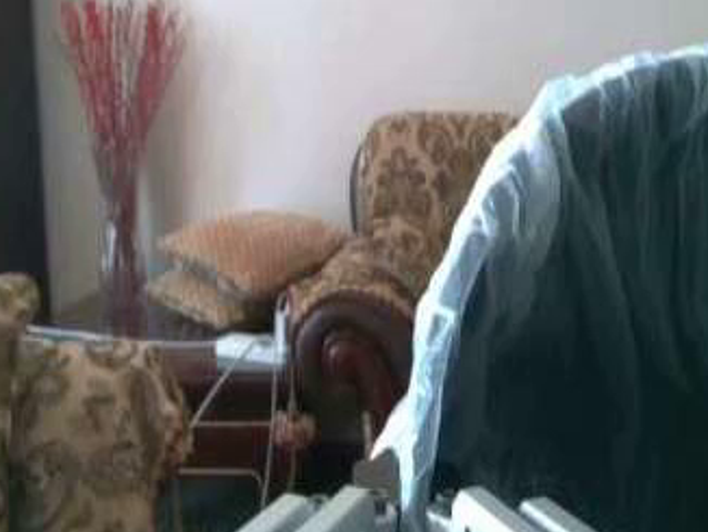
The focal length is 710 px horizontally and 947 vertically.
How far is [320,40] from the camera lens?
243.3 centimetres

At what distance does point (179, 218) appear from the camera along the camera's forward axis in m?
2.532

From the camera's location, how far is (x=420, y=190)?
6.983 ft

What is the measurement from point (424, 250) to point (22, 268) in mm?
1473

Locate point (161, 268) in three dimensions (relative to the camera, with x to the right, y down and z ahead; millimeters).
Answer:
(-690, 3, 2531)

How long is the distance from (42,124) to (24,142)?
0.377 ft

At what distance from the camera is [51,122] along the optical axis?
8.344ft

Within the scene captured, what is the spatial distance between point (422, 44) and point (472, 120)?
1.204 feet

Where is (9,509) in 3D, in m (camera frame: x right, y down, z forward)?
(-0.505, 0.267, 1.041)

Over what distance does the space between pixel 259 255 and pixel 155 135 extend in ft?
2.472

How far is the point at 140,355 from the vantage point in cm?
118.4

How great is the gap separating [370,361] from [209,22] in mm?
1308

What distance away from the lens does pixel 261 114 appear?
247.4 cm

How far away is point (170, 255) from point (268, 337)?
1.628 ft

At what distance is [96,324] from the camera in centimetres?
207.0

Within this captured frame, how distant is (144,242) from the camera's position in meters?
2.555

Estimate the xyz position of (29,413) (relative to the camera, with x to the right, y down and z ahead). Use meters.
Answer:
(-0.494, 0.167, 1.078)

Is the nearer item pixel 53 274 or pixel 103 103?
pixel 103 103

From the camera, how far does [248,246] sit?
2.029m
